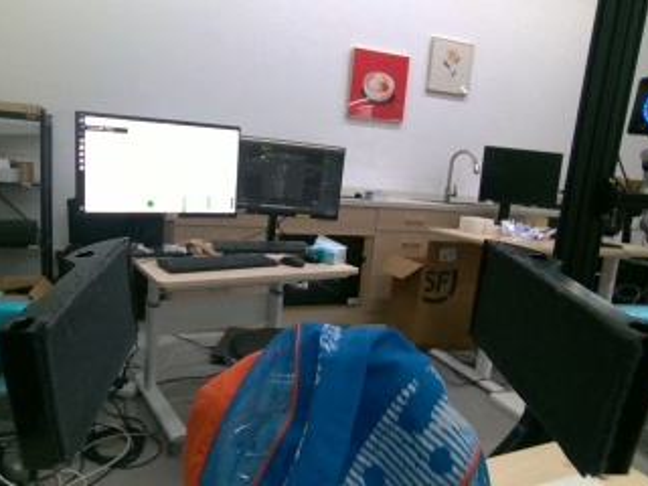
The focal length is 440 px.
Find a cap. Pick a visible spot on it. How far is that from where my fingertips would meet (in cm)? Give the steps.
Where the fingertips would meet: at (299, 271), depth ≈ 11.4 cm
Cap: at (339, 416), depth ≈ 21.0 cm
Forward = object depth - fingertip depth = 21.0 - 11.4 = 9.6 cm
Right of the fingertips ≈ 2.7 cm
Down from the fingertips ≈ 7.5 cm
Distance = √(forward² + right² + down²) = √(9.6² + 2.7² + 7.5²) = 12.5 cm
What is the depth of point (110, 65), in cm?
273.1
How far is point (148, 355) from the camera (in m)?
1.75
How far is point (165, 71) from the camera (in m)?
2.83
